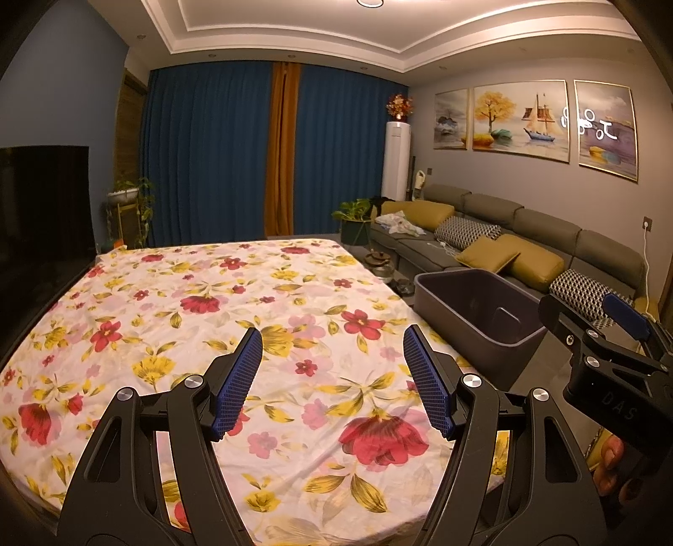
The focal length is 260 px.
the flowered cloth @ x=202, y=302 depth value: 0.42 meters
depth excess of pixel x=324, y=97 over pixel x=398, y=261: 0.52 meters
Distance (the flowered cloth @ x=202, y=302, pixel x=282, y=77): 3.28 meters
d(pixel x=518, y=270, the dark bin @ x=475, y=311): 1.40 meters
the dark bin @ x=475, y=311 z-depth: 0.52 meters
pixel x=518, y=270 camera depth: 1.50 meters
